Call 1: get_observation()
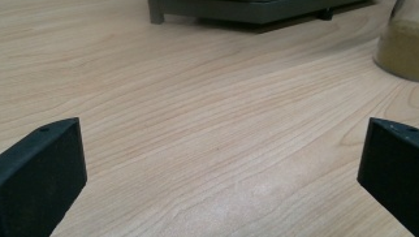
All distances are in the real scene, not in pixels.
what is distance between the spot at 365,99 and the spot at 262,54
82 millimetres.
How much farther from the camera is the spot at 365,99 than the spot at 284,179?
48 millimetres.
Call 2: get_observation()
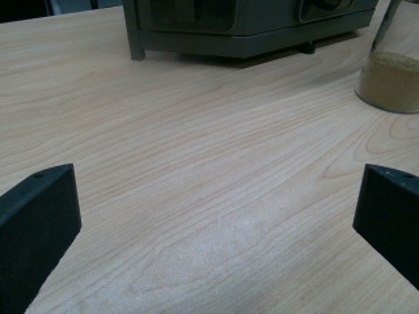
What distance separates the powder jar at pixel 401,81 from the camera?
201 millimetres.
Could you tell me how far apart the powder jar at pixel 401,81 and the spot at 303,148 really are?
87 millimetres.
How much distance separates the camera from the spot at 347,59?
279 millimetres.
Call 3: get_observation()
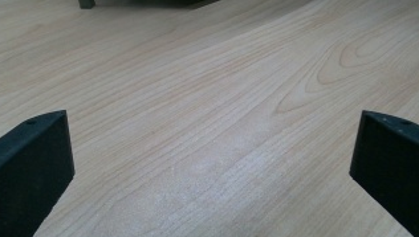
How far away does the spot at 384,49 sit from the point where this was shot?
213 millimetres.
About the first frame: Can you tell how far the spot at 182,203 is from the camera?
131 millimetres.
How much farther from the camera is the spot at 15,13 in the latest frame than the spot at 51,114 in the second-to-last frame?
40 millimetres.
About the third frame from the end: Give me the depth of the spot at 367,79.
208 millimetres.
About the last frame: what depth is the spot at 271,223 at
121 millimetres.
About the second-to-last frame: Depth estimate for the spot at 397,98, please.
208 millimetres.
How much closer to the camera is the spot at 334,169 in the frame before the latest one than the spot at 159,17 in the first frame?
96 millimetres.
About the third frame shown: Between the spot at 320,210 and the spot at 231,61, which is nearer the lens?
The spot at 320,210.
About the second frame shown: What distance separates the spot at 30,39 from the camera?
297 millimetres.
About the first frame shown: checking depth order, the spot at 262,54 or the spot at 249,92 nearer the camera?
The spot at 249,92.
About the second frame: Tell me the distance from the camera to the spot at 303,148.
182 millimetres.
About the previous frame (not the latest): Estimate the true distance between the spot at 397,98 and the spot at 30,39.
351 millimetres.
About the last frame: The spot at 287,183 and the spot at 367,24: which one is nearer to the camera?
The spot at 287,183.
